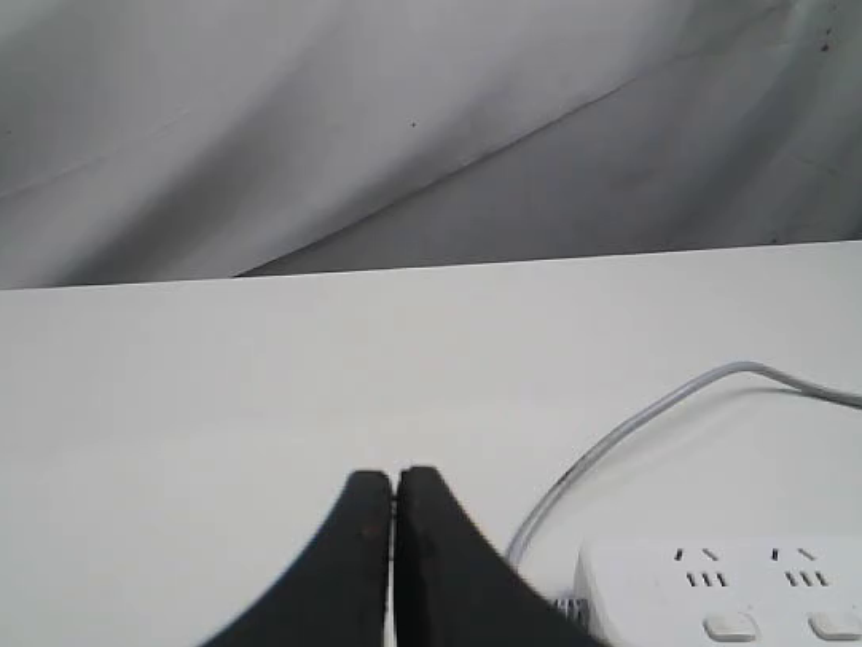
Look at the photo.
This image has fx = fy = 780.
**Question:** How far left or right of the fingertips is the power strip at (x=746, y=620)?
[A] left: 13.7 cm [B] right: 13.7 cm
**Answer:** B

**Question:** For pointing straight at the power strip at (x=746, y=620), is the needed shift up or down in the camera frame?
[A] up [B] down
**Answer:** B

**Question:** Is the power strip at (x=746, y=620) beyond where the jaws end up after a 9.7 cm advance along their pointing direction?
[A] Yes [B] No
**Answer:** A

